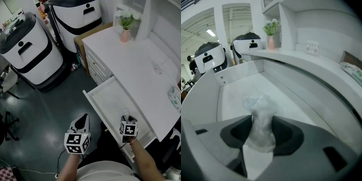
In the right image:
Of the point at (x=245, y=61) and the open white drawer at (x=237, y=76), the camera is farther from the point at (x=245, y=61).
The camera's distance to the point at (x=225, y=105) is greater than its distance to the point at (x=249, y=123) by 5.8 centimetres.
When the point at (x=288, y=47) and the point at (x=288, y=90) are compared by camera distance, the farther is the point at (x=288, y=47).
